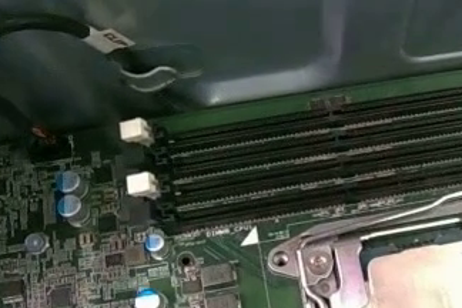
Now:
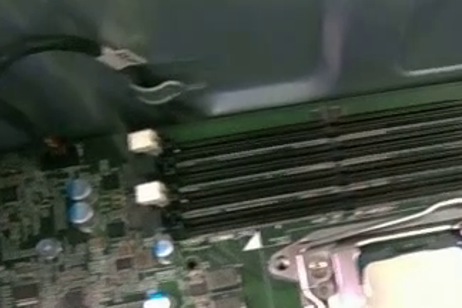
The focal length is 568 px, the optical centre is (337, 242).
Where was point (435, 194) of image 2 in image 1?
[444, 186]
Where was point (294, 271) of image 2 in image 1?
[294, 267]
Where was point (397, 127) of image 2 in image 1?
[403, 116]
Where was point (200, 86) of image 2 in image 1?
[195, 73]
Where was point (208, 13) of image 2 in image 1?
out of view
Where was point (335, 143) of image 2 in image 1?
[338, 132]
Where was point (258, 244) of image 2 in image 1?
[256, 239]
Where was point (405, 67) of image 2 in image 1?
[411, 54]
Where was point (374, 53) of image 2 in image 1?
[377, 36]
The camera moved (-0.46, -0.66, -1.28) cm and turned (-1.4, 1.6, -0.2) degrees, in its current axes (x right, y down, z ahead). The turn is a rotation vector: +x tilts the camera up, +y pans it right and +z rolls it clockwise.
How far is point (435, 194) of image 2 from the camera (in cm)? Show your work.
Same point in image 1: (444, 186)
Lens distortion: small
Corrected for the turn = (444, 186) rotated by (1.4, -1.6, 0.2) degrees = (428, 173)
Disparity in y = 173 - 194 = -21 px
Pixels from centre = 173 - 242 = -69 px
Depth = (focal length * move down - pixels from centre * move ahead) / disparity = (568 * (-0.66) - (-69) * (-1.28)) / (-21) = (-374.88 - 88.32) / (-21) = -463.2 / (-21) = 22.1 cm
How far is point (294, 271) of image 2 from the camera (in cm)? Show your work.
Same point in image 1: (294, 267)
Lens distortion: small
Corrected for the turn = (294, 267) rotated by (1.4, -1.6, 0.2) degrees = (278, 253)
Disparity in y = 253 - 271 = -18 px
Pixels from centre = 253 - 242 = 11 px
Depth = (focal length * move down - pixels from centre * move ahead) / disparity = (568 * (-0.66) - 11 * (-1.28)) / (-18) = (-374.88 - (-14.08)) / (-18) = -360.8 / (-18) = 20.0 cm
